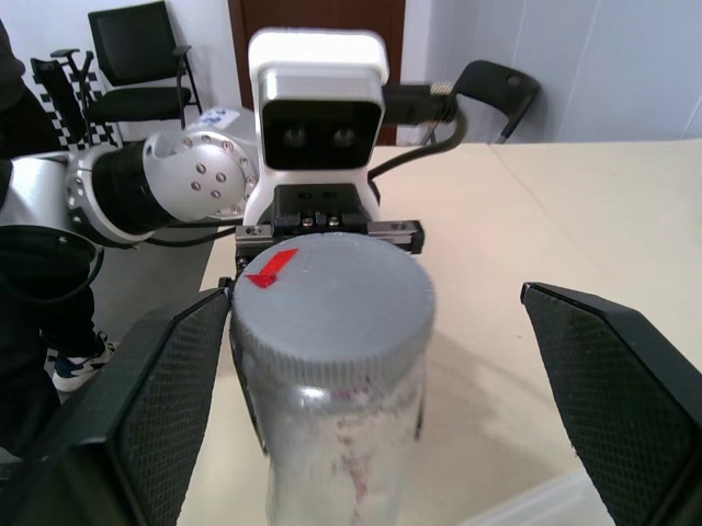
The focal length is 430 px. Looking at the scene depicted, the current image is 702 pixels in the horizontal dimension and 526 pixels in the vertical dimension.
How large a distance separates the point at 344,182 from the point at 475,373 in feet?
0.625

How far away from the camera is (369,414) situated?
3.69 inches

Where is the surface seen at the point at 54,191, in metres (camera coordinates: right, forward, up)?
(-0.177, 0.263, 0.042)

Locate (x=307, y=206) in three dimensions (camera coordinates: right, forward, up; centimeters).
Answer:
(-1.4, 17.2, 2.1)

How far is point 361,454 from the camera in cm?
10.1

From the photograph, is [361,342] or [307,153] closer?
[361,342]

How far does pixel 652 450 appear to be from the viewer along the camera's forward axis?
2.45 inches

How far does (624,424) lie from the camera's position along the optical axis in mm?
68

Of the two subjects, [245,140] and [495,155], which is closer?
[245,140]

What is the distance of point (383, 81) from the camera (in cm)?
15.3

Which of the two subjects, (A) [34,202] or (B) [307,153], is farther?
(A) [34,202]

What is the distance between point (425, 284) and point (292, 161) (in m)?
0.091

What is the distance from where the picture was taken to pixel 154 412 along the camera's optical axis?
63 mm

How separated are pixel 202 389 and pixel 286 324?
0.022 meters

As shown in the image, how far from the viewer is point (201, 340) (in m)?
0.082

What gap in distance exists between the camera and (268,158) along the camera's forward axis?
169 millimetres

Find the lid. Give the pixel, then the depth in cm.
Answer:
[329, 297], 9.8 cm

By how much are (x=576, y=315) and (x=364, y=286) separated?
45mm
